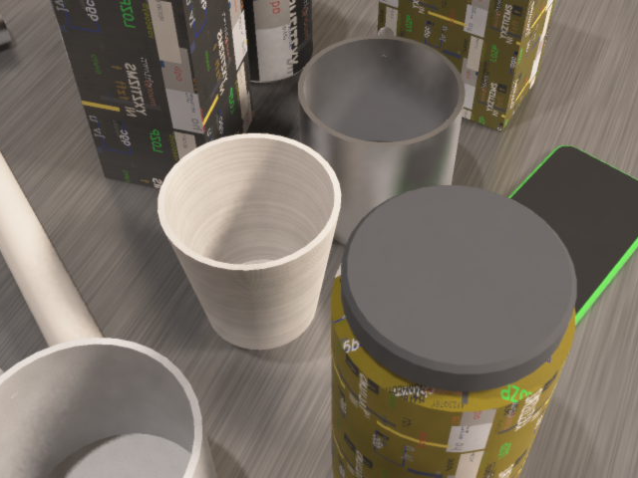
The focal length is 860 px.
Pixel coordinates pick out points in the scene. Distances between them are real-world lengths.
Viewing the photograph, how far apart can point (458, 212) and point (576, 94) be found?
30.5 centimetres

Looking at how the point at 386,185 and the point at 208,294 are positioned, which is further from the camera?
the point at 386,185

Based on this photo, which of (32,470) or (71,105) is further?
(71,105)

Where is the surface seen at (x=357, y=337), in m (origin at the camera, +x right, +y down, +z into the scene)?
(0.013, 0.032, 0.284)

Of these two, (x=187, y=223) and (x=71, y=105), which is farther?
(x=71, y=105)

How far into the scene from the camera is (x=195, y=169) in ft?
1.383

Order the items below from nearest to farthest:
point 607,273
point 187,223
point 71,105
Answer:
point 187,223
point 607,273
point 71,105

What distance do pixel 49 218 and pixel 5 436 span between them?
0.176m

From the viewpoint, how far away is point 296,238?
459 mm

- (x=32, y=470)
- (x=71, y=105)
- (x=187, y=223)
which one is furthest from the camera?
(x=71, y=105)

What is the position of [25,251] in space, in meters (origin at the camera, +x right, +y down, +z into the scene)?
(-0.154, 0.007, 0.457)

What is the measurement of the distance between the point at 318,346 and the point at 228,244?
73 mm

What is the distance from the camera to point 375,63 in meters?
0.489

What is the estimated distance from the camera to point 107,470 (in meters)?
0.402

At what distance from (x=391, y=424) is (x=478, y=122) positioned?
300 mm

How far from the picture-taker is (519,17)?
18.84 inches

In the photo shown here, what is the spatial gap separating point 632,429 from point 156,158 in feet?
0.964

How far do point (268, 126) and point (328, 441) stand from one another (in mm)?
220

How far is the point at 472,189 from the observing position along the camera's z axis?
1.012 ft

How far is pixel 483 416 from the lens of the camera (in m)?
0.279

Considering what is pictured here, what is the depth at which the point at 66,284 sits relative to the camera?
1.468ft

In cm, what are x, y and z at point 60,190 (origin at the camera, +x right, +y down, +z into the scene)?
(-15.4, -2.9, 51.9)

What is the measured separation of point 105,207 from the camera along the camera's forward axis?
1.672ft
